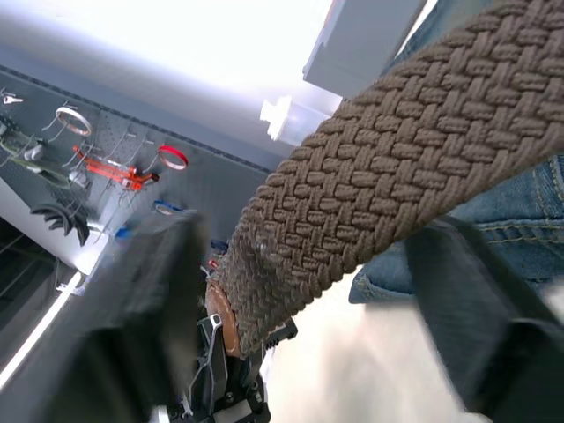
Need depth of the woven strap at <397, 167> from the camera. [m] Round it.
0.07 m

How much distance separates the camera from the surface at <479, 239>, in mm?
73 mm

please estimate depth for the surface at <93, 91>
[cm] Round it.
86 cm

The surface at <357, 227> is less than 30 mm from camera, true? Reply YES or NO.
NO

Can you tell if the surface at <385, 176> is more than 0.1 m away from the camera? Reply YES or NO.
NO

